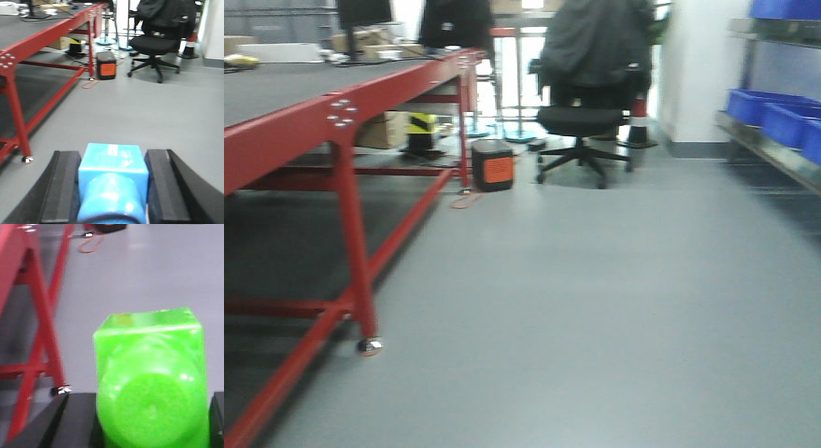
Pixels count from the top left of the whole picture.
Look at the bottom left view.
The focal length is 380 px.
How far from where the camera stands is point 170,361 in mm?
98

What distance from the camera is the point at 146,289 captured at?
2067 millimetres

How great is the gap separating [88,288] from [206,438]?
204.4cm

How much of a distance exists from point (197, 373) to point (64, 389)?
4.758ft

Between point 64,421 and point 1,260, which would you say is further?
point 1,260

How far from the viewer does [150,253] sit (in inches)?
93.05

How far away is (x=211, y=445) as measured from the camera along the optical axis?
4.21 inches

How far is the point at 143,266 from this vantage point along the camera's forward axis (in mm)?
2247

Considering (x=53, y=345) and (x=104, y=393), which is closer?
(x=104, y=393)

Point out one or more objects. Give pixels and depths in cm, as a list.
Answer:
- green block (148, 356): 10.0 cm

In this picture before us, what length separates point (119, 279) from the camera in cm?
216.2

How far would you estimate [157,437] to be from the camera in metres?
0.10

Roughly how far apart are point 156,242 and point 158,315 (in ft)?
7.98

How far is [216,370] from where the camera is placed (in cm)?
159.2

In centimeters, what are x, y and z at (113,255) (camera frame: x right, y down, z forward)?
(0.7, -50.4, 238.0)

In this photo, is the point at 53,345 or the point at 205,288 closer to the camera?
the point at 53,345

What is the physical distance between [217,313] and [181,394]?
184.8 cm

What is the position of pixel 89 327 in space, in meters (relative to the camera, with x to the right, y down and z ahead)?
(-0.108, -0.041, 1.866)
